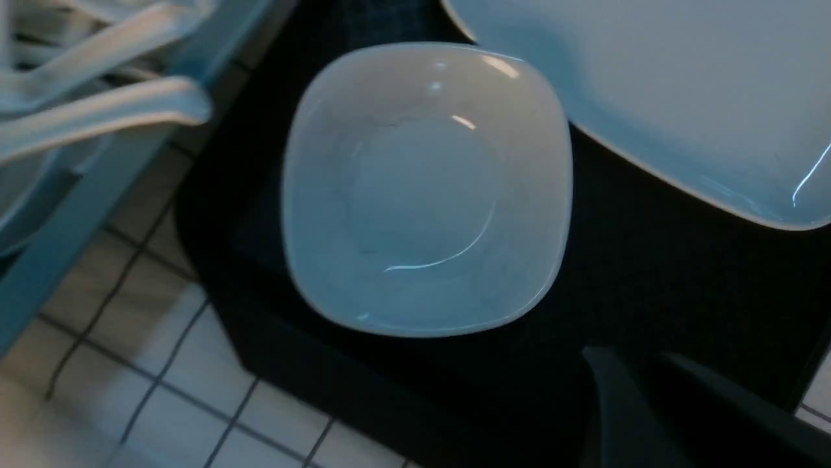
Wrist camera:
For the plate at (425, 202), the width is 5.0 in.
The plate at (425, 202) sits 11.0 in from the camera.
